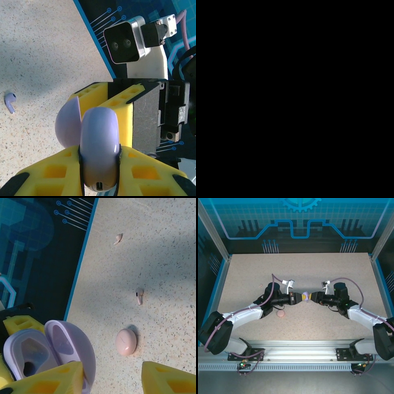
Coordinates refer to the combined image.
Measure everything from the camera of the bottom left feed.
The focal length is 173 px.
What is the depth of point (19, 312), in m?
0.157
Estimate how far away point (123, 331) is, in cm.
31.6
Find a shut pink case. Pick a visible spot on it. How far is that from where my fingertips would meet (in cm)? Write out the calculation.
Where the fingertips would meet: at (112, 369), depth ≈ 9.3 cm
Shut pink case: at (126, 342), depth ≈ 30.4 cm
Forward = object depth − fingertip depth = 30.4 − 9.3 = 21.1 cm
Right of the fingertips ≈ 2.8 cm
Down from the fingertips ≈ 3.0 cm
Total distance = √(forward² + right² + down²) = √(21.1² + 2.8² + 3.0²) = 21.5 cm
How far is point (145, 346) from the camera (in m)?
0.289
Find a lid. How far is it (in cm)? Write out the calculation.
Location: (71, 350)
Edge pixels: (51, 320), (94, 379)
Span in pixels = √((94 − 51)² + (379 − 320)²) = 73 px
Actual span ≈ 4.1 cm
Distance = focal length × actual span ÷ span in pixels = 173 × 4.1 ÷ 73 = 9.7 cm
